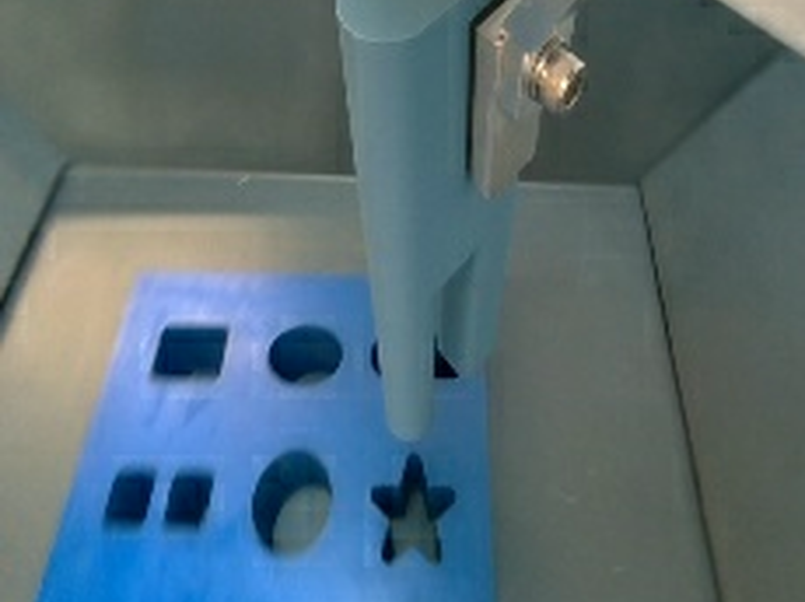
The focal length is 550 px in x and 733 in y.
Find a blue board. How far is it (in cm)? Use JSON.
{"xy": [229, 404], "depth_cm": 31.8}
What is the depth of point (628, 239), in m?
0.437
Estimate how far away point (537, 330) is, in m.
0.400
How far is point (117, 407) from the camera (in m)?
0.316
